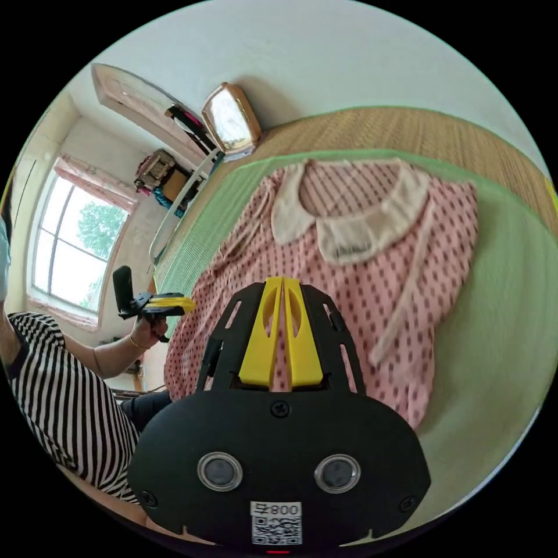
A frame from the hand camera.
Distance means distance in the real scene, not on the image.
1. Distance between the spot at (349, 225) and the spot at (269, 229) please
About 17.9 centimeters
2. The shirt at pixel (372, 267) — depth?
About 20.3 centimeters
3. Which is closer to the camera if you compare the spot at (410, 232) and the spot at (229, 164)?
The spot at (410, 232)
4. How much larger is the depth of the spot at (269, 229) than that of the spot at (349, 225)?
About 12.1 centimeters
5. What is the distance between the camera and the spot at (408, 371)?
About 13.8 centimeters
